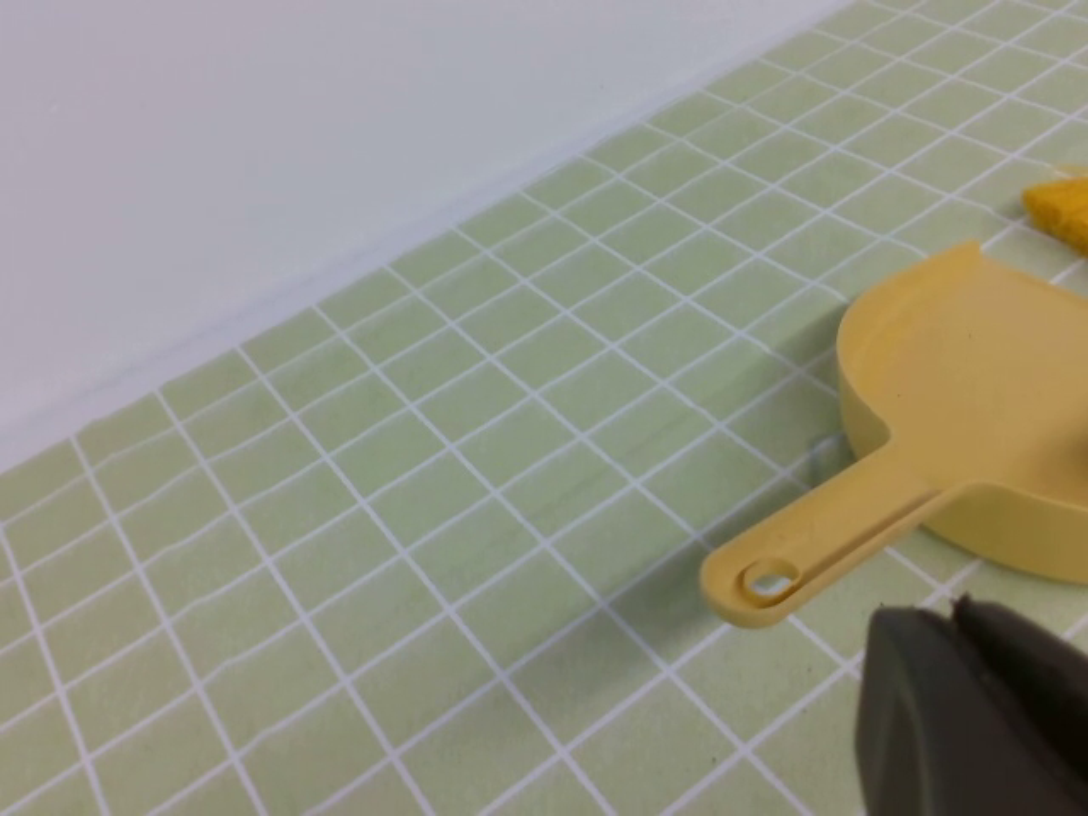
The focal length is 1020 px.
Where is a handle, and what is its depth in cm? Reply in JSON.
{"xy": [776, 565], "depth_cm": 36.4}
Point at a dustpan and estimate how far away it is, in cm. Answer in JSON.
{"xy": [961, 352], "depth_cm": 48.8}
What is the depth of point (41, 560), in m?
0.57
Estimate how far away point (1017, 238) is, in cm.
55.0
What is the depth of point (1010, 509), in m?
0.39
